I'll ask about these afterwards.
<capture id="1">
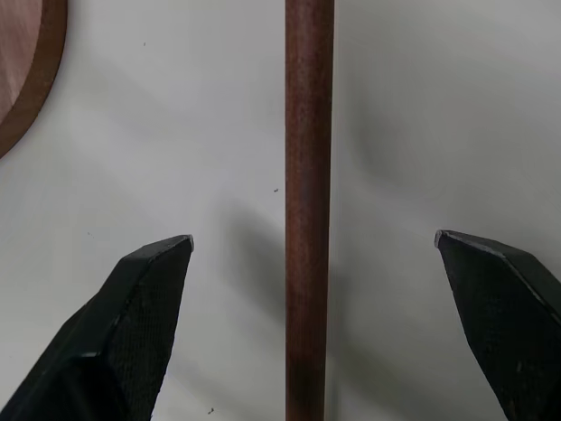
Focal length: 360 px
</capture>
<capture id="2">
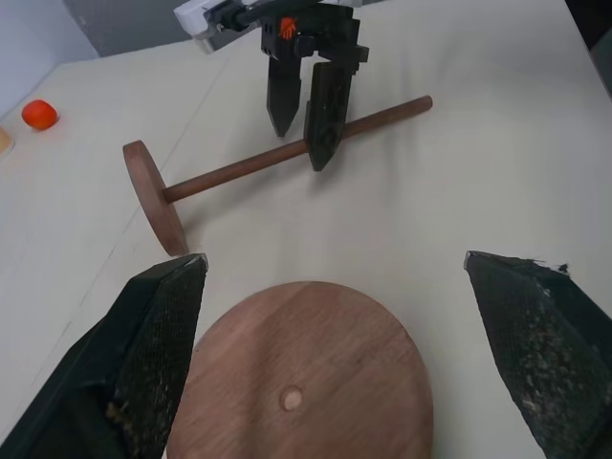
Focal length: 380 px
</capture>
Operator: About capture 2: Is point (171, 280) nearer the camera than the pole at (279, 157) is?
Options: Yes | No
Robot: Yes
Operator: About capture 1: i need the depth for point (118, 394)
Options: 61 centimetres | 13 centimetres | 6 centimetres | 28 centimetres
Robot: 6 centimetres
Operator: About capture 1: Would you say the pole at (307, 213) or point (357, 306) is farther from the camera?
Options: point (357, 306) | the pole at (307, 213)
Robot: point (357, 306)
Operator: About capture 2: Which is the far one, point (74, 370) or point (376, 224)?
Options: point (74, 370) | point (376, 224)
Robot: point (376, 224)
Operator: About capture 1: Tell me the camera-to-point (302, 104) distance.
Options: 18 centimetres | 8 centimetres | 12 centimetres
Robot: 8 centimetres
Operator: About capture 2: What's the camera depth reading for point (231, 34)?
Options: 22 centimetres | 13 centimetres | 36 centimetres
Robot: 22 centimetres
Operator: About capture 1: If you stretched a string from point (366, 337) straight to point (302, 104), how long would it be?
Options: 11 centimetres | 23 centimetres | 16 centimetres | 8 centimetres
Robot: 8 centimetres
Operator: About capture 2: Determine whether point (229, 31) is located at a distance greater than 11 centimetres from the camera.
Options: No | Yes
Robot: Yes
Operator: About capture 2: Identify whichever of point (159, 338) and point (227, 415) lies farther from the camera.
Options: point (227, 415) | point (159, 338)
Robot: point (227, 415)
